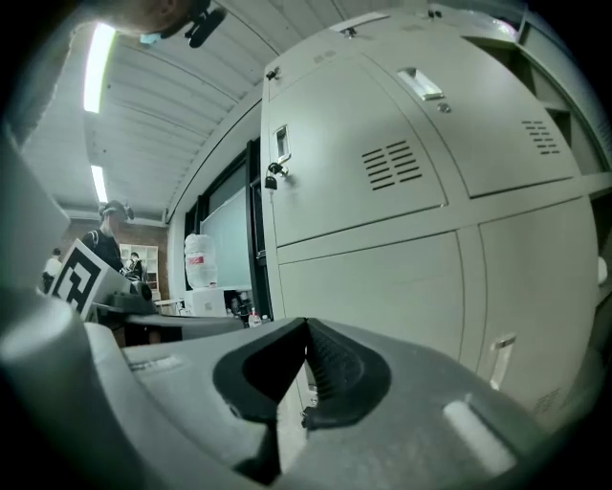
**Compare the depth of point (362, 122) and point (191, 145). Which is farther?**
Point (191, 145).

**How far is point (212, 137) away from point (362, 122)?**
2.43 m.

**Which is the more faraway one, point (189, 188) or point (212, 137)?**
Point (189, 188).

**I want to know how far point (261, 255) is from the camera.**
1.33 m.

